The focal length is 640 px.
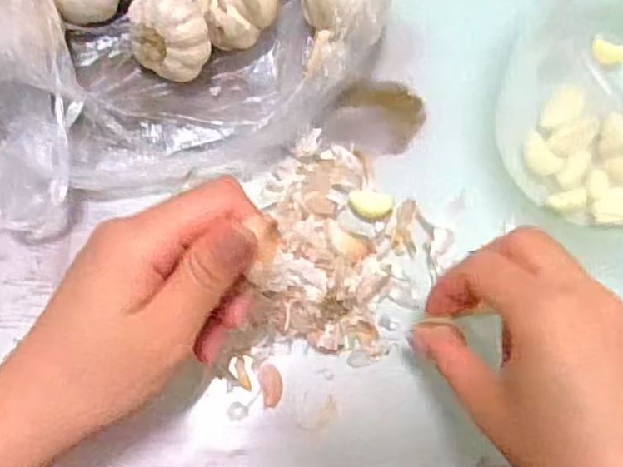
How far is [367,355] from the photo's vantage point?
0.330m

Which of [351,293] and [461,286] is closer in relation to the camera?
[461,286]

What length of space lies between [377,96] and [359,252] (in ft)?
0.309

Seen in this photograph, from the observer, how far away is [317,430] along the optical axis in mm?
323

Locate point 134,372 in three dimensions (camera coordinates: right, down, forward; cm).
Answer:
(-6.2, 4.9, 22.1)

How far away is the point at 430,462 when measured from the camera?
0.323m

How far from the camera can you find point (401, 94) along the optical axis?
373 millimetres

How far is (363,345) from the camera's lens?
329 mm

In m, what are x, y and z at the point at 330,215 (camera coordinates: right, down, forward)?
(0.010, -0.010, 0.343)

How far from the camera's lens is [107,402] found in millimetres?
222

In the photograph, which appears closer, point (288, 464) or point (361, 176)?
point (288, 464)

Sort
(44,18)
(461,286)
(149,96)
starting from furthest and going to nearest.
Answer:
(149,96) > (44,18) > (461,286)

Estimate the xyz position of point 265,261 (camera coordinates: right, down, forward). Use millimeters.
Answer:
(-16, 10, 229)

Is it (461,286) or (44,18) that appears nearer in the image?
(461,286)

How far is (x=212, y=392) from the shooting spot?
32.0 cm

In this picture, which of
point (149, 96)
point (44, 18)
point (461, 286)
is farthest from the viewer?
point (149, 96)

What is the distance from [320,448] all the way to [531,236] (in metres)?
0.145

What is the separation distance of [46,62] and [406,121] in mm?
193

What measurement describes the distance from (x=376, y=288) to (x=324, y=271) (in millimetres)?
31

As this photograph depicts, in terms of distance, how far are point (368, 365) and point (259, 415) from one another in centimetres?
6.1

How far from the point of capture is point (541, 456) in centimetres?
23.7

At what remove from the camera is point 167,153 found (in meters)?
0.349

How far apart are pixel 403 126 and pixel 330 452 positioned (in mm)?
180
